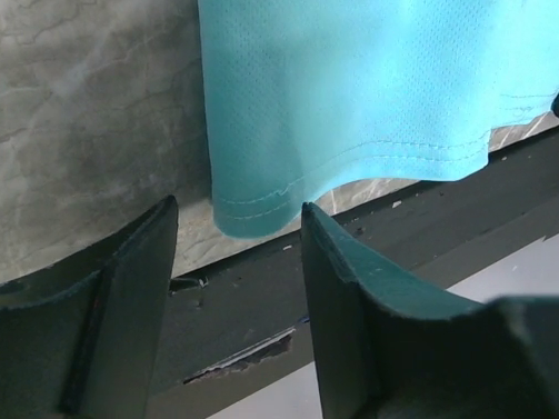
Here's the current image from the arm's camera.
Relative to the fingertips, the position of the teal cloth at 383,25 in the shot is higher.
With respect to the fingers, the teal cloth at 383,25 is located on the right.
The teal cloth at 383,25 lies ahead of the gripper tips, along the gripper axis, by 4.1 cm.
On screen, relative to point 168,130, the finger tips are lower.
